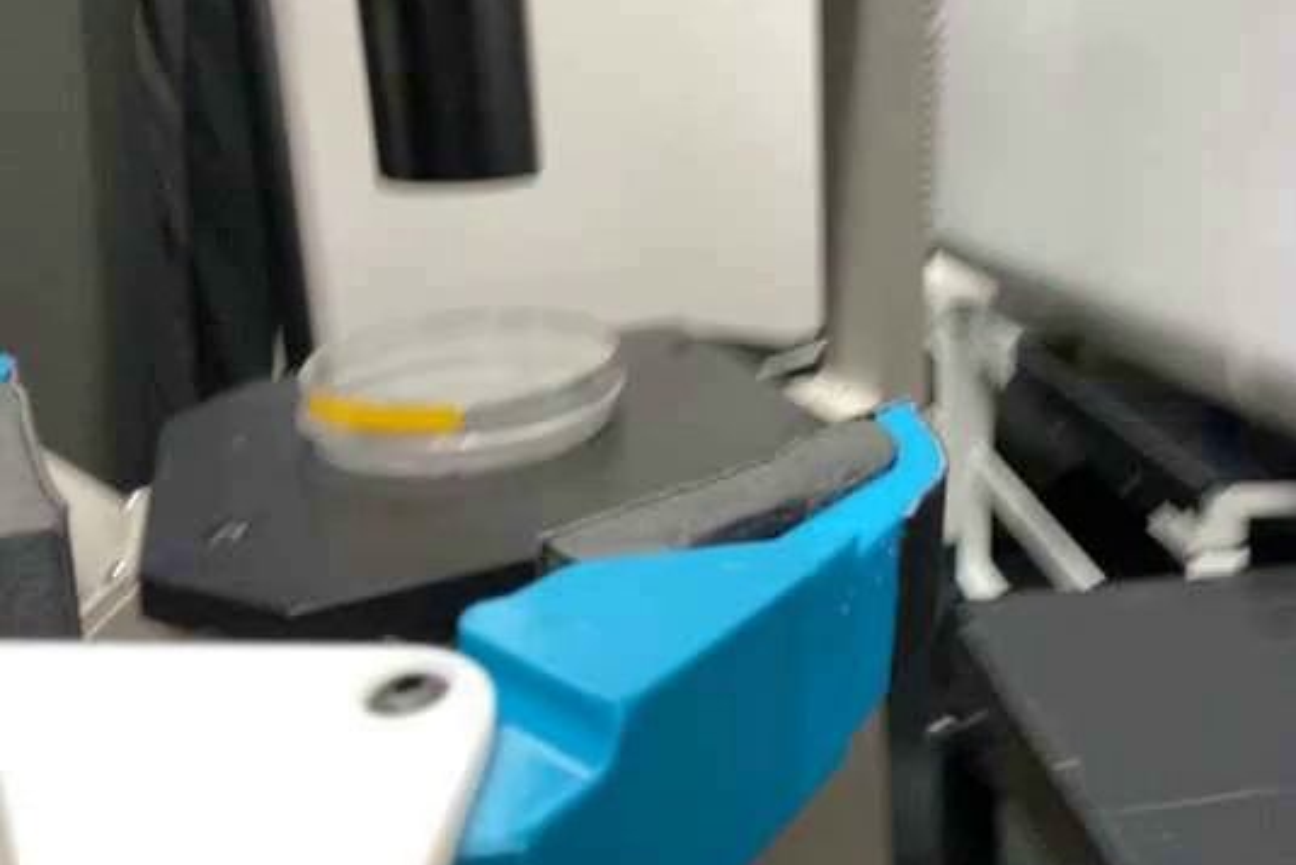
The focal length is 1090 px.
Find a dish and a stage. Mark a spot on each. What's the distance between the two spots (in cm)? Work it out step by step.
Dish: pixel (497, 403), depth ≈ 30.1 cm
Stage: pixel (291, 536), depth ≈ 26.3 cm
Difference across the image ≈ 4.9 cm
Depth difference = 30.1 − 26.3 = 3.8 cm
Straight-line distance = √(difference across the image² + depth difference²) = √(4.9² + 3.8²) = 6.2 cm
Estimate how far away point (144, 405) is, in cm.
91.8
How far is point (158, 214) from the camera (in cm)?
93.6
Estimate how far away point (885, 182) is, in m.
0.349
